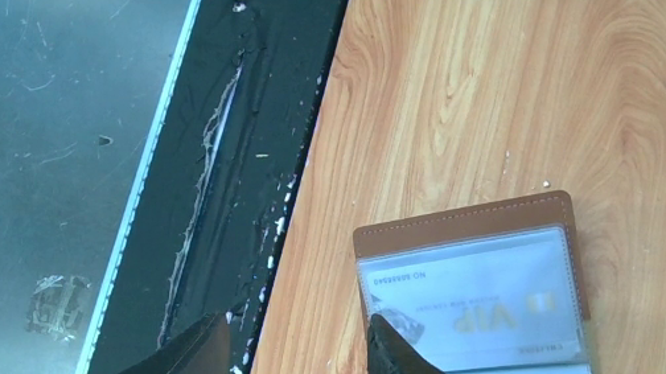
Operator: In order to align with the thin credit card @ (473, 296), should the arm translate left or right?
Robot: My answer: right.
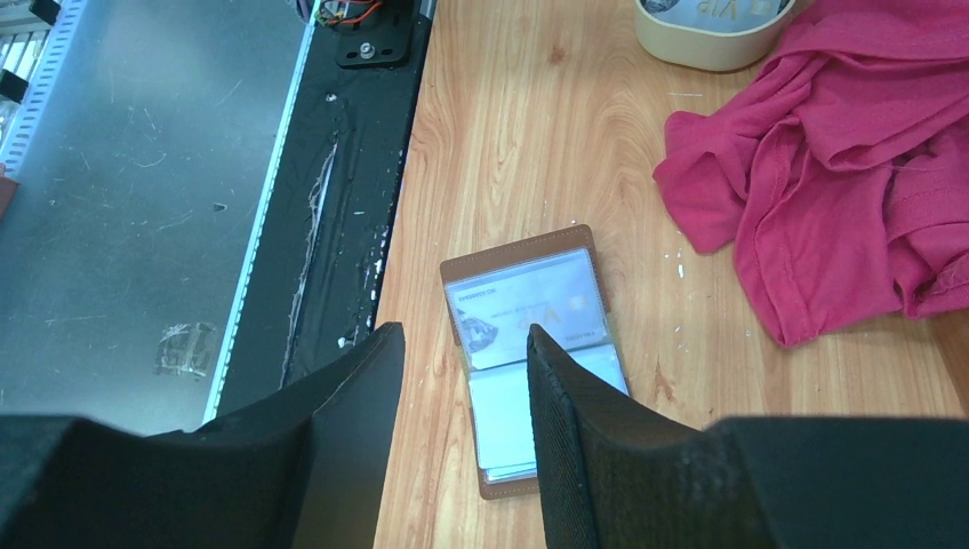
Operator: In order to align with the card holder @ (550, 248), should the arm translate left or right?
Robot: My answer: right.
